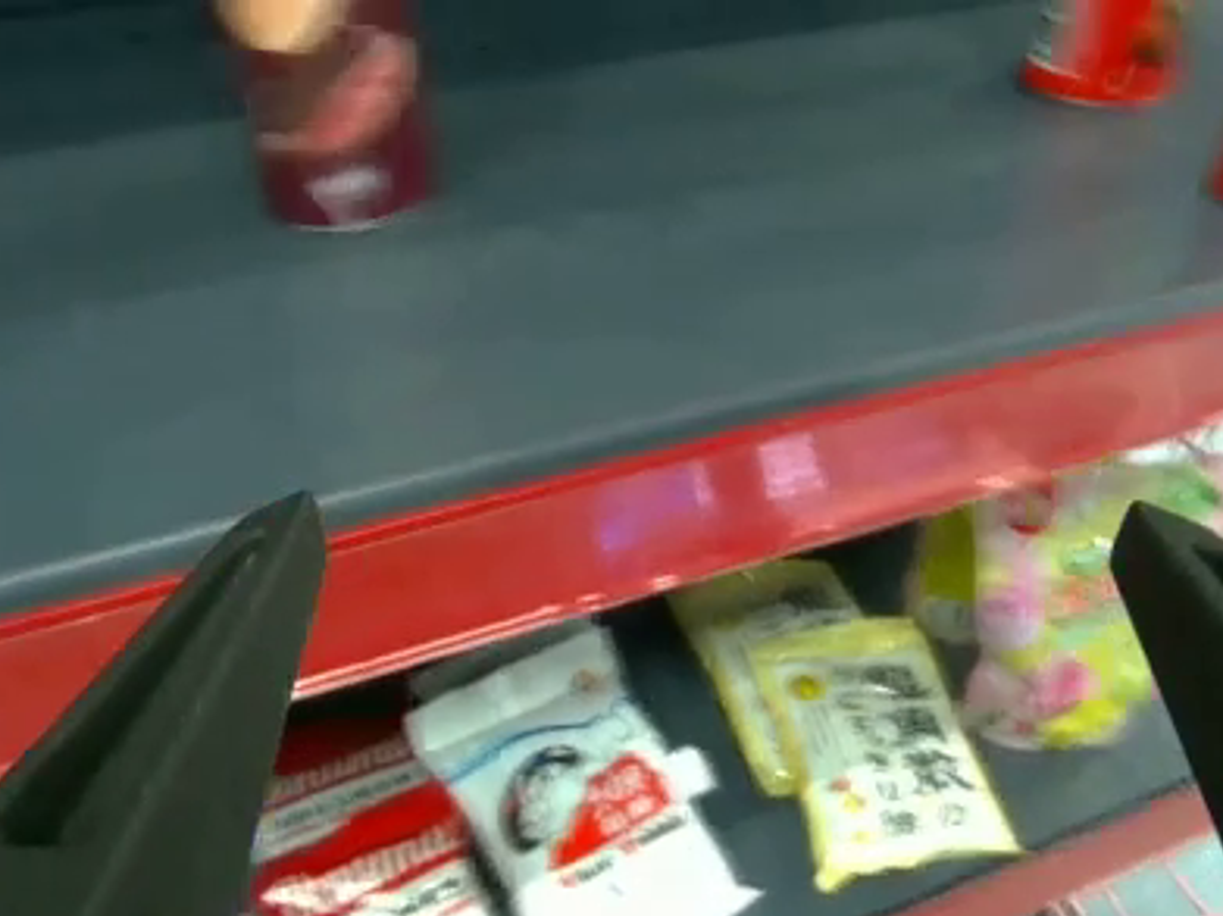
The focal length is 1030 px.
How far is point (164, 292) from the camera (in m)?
0.351
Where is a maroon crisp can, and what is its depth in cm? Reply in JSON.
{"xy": [333, 89], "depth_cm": 34.4}
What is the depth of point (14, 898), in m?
0.072
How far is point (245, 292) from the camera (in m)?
0.350
